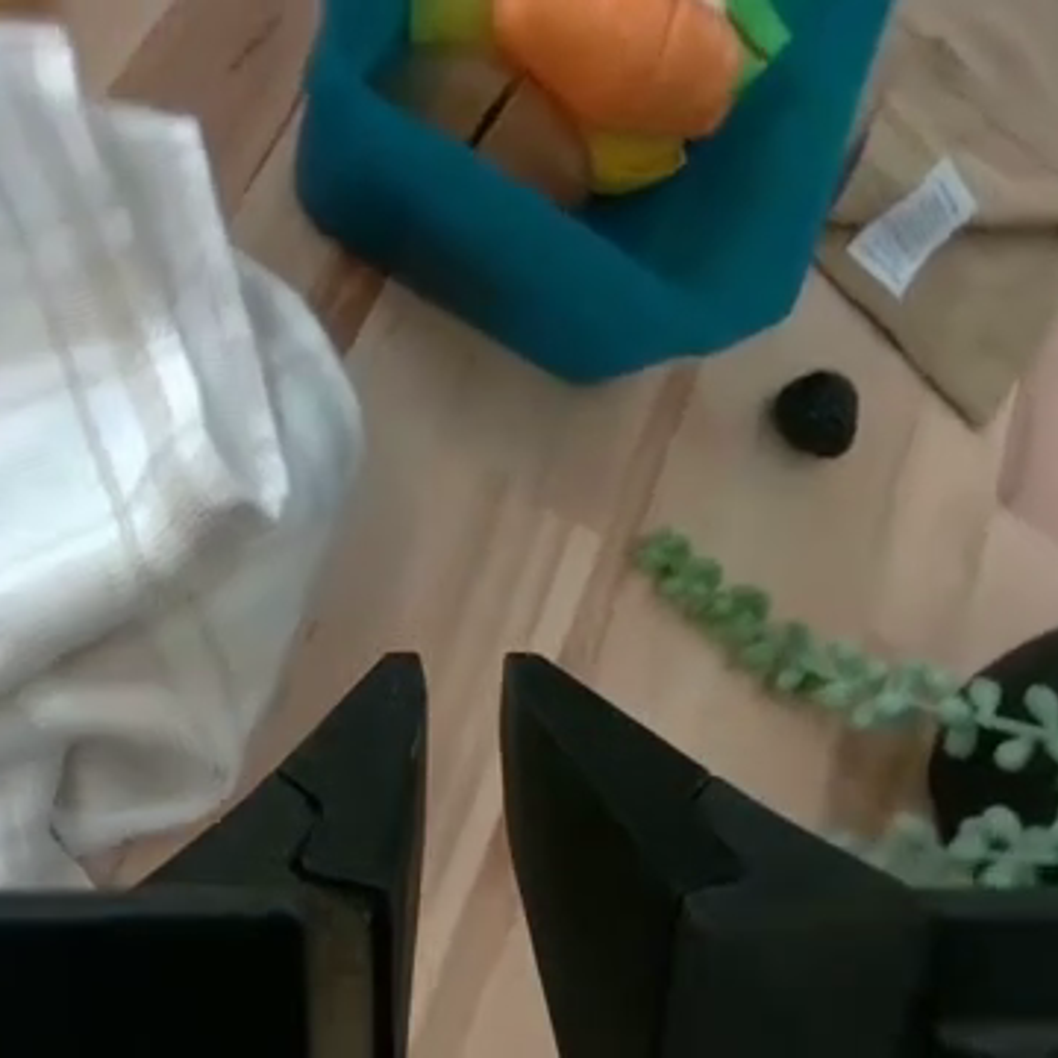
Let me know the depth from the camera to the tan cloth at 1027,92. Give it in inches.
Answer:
14.8in
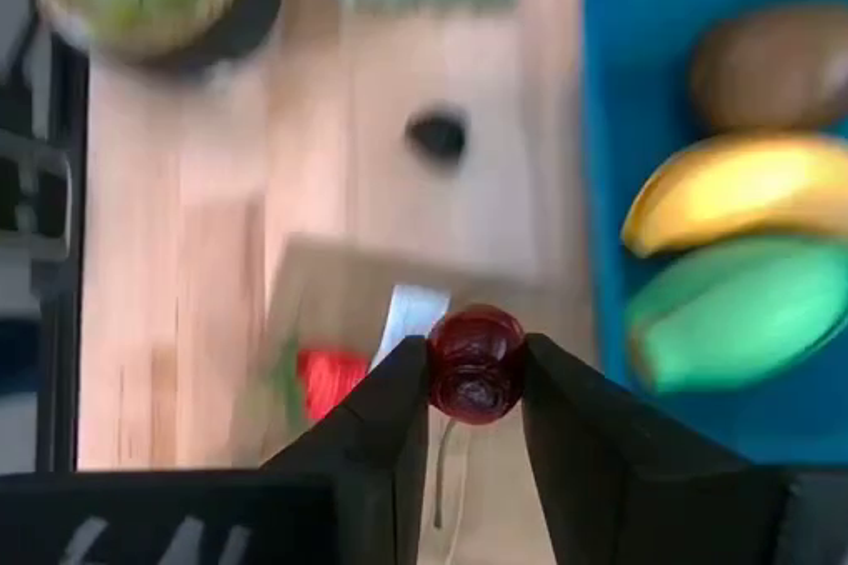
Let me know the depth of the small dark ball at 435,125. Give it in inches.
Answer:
9.0in
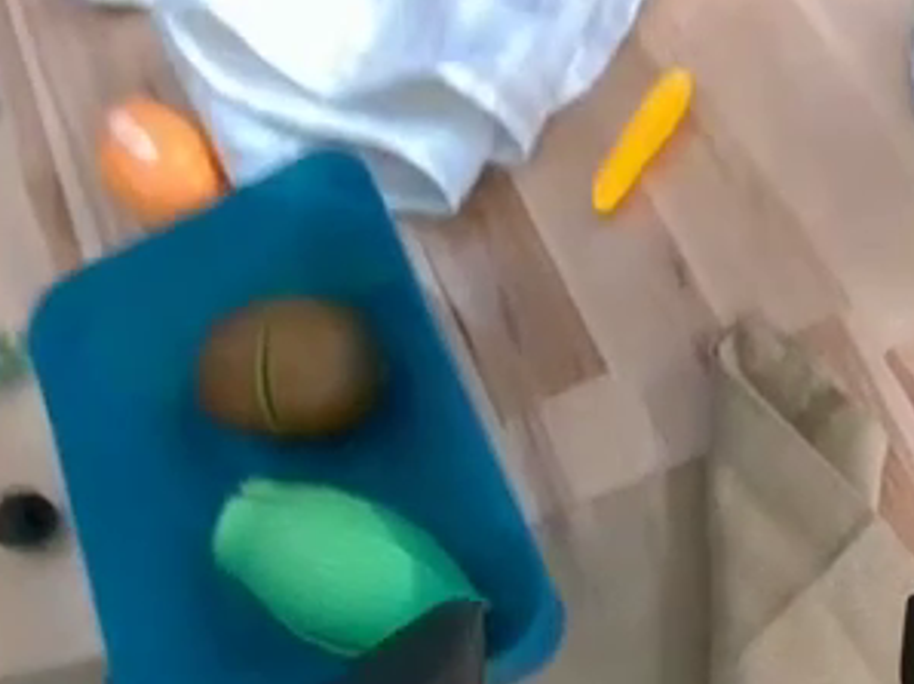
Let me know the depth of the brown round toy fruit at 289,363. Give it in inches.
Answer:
13.0in
